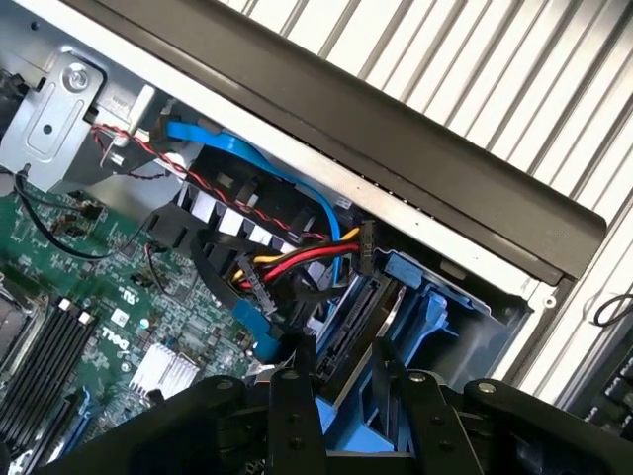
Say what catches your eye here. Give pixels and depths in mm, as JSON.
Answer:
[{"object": "disk", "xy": [354, 322], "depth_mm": 184}]

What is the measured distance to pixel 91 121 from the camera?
25.4 centimetres

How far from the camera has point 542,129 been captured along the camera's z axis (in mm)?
322

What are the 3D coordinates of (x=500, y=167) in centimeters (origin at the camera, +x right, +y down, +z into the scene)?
(7.7, -3.1, 16.1)

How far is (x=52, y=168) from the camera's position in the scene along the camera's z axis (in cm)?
25.0

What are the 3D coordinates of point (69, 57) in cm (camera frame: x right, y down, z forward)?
(-15.9, -11.9, 24.8)

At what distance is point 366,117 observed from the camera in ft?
0.532

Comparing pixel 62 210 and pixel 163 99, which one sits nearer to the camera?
pixel 163 99

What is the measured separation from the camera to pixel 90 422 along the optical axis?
33.5cm

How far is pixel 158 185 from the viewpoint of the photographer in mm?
340

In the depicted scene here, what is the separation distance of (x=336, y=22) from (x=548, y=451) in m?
0.348

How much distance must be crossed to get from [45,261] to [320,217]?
0.266 m

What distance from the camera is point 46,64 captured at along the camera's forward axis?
250mm

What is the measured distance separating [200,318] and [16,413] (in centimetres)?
18.7

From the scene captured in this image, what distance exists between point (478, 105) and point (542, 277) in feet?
0.714

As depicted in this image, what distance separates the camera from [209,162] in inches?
9.44

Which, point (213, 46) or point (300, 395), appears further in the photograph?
point (213, 46)

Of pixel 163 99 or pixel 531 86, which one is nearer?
pixel 163 99
